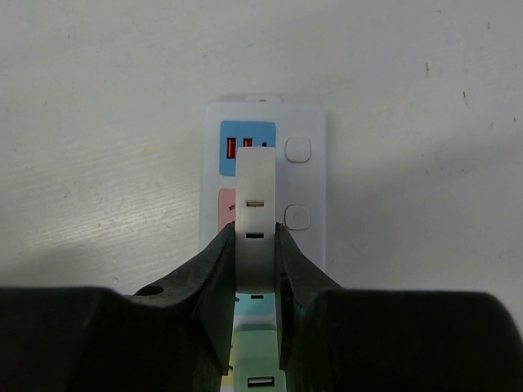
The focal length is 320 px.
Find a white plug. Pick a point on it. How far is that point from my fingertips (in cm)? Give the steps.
Where the fingertips would meet: pixel (256, 234), depth ~ 14.9 cm
White plug: pixel (255, 161), depth ~ 13.1 cm
Ahead = object depth - fingertip depth = 13.1 - 14.9 = -1.8 cm
Right of the fingertips ~ 0.0 cm
Down from the fingertips ~ -3.2 cm
Total distance = sqrt(ahead**2 + right**2 + down**2) = sqrt((-1.8)**2 + 0.0**2 + (-3.2)**2) = 3.7 cm
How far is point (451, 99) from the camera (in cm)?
23.9
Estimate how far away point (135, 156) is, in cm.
21.9
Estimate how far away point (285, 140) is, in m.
0.196
